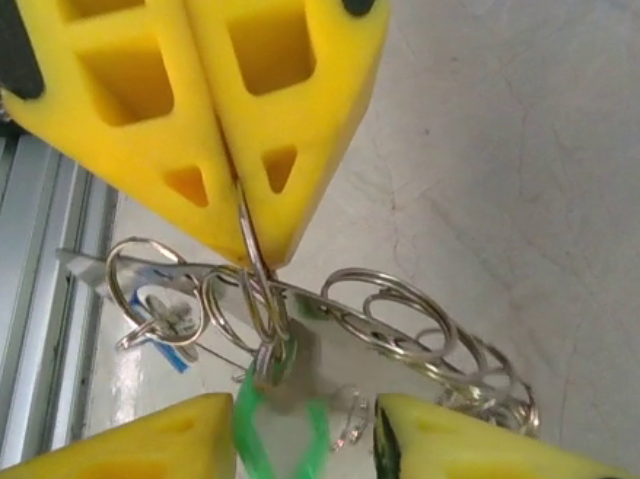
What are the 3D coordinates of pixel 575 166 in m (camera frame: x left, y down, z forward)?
(-0.138, -0.040, 0.312)

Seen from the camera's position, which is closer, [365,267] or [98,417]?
[98,417]

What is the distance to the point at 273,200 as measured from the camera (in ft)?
0.253

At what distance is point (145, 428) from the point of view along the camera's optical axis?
0.257ft

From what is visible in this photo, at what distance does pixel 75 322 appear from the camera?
0.925 feet

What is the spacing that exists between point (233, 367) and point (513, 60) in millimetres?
246

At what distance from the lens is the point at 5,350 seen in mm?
274

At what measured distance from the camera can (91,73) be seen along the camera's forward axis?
0.072 m

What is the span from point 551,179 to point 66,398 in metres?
0.268

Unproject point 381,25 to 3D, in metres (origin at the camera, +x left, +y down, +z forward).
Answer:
(-0.008, -0.028, 0.073)

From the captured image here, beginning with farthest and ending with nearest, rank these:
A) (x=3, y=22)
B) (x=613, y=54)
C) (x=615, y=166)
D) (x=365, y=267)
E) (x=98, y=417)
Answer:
(x=613, y=54) > (x=615, y=166) > (x=365, y=267) > (x=98, y=417) > (x=3, y=22)

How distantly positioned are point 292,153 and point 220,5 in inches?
0.82

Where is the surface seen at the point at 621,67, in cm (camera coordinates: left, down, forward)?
(-18.1, -10.4, 34.4)

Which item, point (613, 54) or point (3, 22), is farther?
point (613, 54)

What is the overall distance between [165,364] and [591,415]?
0.190m

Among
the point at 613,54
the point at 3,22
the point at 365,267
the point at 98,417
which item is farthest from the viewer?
the point at 613,54

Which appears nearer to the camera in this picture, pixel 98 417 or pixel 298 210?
pixel 298 210

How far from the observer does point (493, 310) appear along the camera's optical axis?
276mm

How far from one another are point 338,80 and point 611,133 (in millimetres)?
298

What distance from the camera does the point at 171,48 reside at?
70mm

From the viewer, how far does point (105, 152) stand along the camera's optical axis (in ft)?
0.239

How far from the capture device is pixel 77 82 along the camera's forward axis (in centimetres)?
7.0

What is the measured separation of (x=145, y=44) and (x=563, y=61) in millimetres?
335
